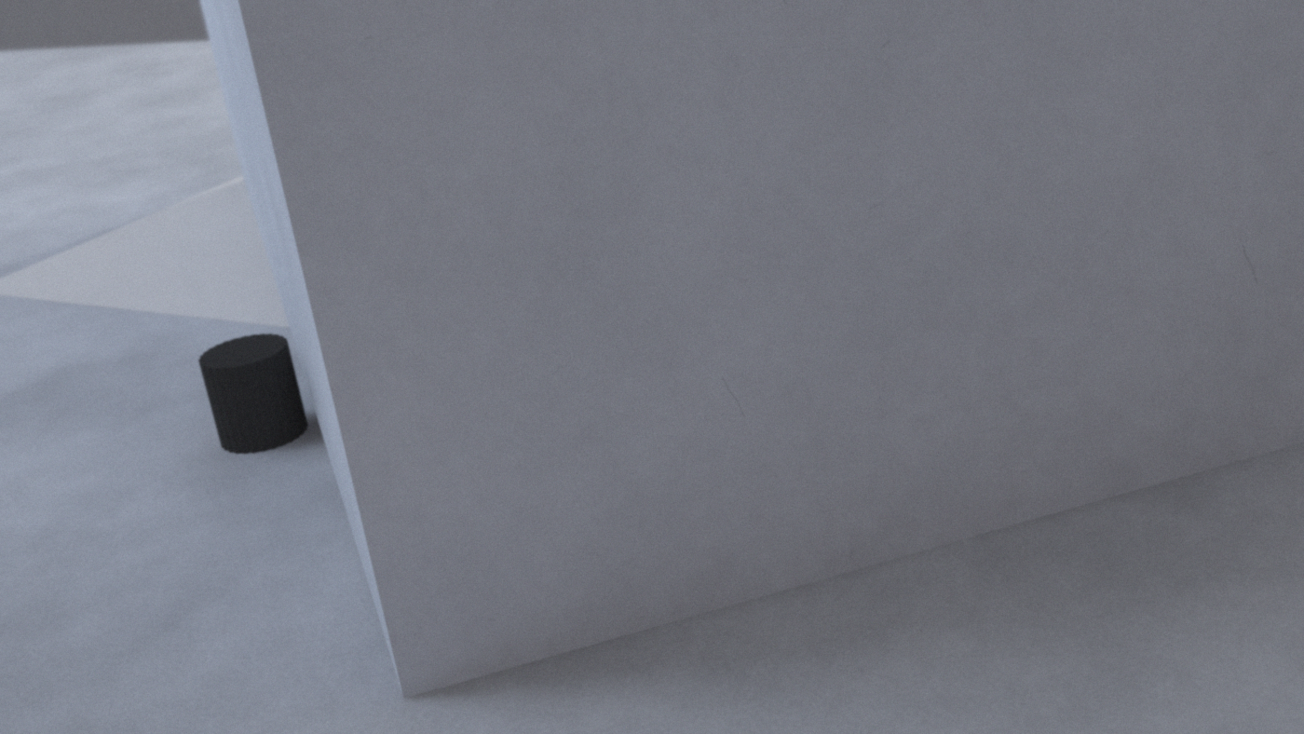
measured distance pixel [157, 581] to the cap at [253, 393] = 6.3 cm
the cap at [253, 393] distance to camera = 40.4 cm
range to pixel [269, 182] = 32.5 cm
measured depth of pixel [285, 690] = 30.6 cm
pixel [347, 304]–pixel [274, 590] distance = 9.3 cm
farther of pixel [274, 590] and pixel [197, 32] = pixel [197, 32]
